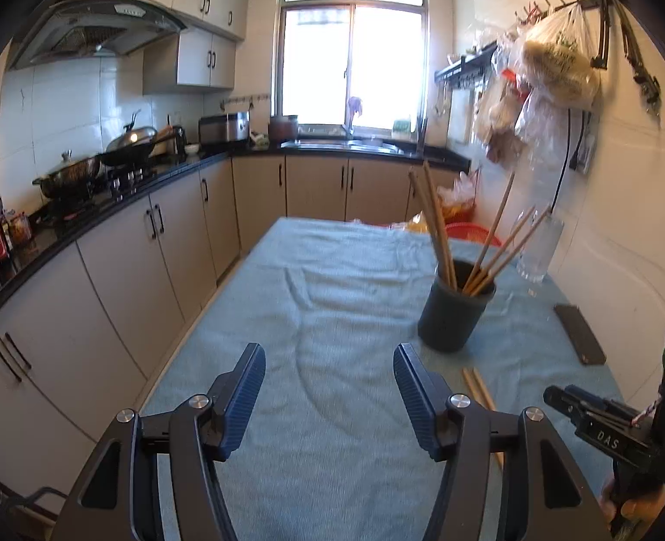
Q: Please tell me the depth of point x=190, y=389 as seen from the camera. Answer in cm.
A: I'd say 24.5cm.
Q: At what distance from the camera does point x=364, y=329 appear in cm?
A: Looks like 35.2cm.
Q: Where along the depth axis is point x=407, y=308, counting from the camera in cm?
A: The camera is 39.5cm from point x=407, y=308.
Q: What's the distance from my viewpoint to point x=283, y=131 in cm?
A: It's 167.2cm away.
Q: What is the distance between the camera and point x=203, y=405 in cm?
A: The depth is 7.0cm.
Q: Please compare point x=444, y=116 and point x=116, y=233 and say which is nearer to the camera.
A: Point x=116, y=233 is in front.
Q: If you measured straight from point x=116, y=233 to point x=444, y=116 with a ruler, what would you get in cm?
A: They're about 199.4cm apart.
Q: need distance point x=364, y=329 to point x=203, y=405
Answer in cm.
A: I get 29.7cm.
